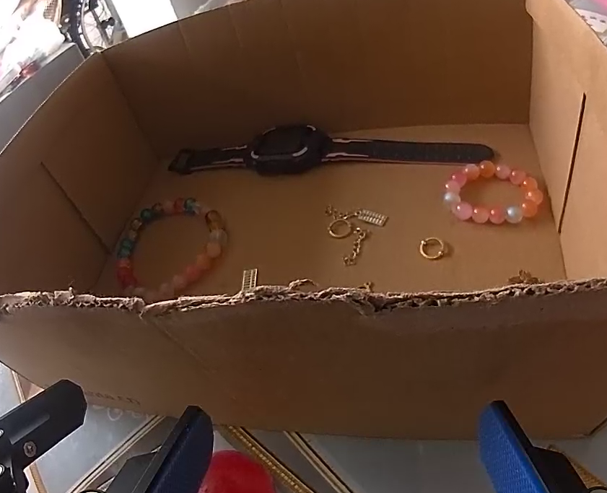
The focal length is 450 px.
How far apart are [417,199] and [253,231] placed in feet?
0.316

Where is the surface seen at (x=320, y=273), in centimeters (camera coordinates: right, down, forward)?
(0.9, 1.4, 22.8)

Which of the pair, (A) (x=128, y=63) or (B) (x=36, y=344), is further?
(A) (x=128, y=63)

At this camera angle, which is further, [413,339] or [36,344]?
[36,344]

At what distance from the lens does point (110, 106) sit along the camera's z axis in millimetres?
282

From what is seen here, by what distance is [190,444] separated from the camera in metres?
0.094

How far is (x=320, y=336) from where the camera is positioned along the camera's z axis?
0.101 m

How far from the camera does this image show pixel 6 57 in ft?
4.461

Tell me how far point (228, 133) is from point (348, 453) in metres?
0.234

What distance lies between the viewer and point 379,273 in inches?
8.66

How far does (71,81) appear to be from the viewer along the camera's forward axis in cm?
24.1

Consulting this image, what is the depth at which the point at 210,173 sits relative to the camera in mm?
311

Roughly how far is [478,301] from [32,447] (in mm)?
118

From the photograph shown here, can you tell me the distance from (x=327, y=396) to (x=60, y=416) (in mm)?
84

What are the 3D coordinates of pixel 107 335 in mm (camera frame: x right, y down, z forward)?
(-59, 25, 121)

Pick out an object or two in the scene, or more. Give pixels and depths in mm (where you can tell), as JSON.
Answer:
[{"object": "black watch", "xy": [291, 150], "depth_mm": 277}, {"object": "gold ring", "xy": [434, 247]}, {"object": "tag", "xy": [373, 218], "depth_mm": 243}, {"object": "multicoloured bead bracelet", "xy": [208, 257]}, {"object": "pink-orange bead bracelet", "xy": [495, 193]}, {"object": "open cardboard box", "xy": [408, 361], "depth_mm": 105}]

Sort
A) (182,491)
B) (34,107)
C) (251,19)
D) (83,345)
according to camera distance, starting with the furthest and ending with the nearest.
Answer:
(34,107), (251,19), (83,345), (182,491)

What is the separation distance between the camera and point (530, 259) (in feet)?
0.659
